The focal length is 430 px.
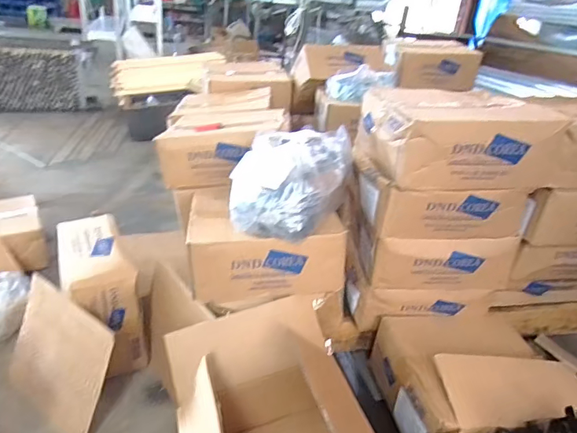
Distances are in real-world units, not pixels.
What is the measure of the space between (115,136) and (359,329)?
87.01 inches

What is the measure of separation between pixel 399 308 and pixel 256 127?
23.85 inches

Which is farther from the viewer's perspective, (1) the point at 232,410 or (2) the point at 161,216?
(2) the point at 161,216

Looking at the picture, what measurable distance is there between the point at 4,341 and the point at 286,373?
72.3cm

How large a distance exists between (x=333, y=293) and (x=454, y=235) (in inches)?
10.99

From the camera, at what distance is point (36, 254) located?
134.2cm

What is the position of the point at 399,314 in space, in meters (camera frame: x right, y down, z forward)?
(0.246, 0.217, 0.954)

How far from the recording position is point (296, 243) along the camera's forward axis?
0.856 metres

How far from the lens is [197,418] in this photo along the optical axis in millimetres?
737

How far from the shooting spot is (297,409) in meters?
0.841

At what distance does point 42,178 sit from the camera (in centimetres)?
200.7

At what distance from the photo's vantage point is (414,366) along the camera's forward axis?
0.833m

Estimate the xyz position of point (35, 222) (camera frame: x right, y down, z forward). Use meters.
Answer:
(-0.803, 0.019, 1.359)

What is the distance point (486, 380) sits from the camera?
0.820 meters

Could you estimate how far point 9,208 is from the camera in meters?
1.380

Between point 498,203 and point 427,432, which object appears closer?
point 427,432

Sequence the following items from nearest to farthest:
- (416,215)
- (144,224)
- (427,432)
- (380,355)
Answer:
1. (427,432)
2. (416,215)
3. (380,355)
4. (144,224)

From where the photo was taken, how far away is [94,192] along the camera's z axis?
1934 millimetres

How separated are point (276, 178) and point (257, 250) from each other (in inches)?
6.01

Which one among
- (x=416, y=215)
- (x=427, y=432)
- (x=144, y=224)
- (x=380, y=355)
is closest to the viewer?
(x=427, y=432)

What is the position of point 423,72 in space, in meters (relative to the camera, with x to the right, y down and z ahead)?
(0.566, -0.606, 1.802)

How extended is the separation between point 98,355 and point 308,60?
1225mm

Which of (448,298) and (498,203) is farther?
(448,298)
